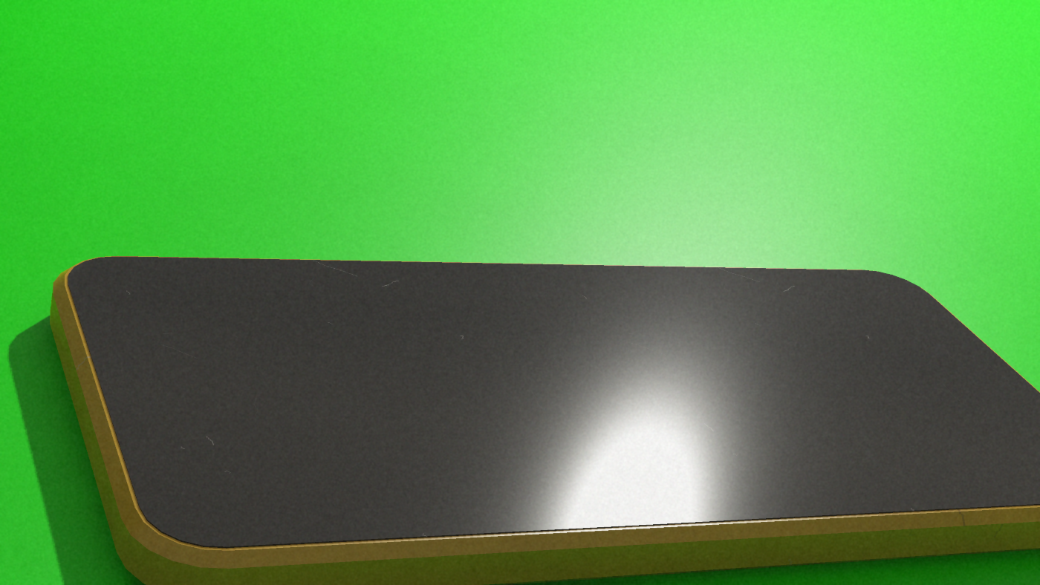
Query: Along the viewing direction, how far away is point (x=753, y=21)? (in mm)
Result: 481
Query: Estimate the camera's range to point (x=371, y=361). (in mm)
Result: 253
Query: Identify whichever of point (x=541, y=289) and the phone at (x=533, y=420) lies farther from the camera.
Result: point (x=541, y=289)
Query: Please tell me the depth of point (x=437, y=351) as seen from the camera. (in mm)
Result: 260
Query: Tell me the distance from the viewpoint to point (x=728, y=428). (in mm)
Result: 258
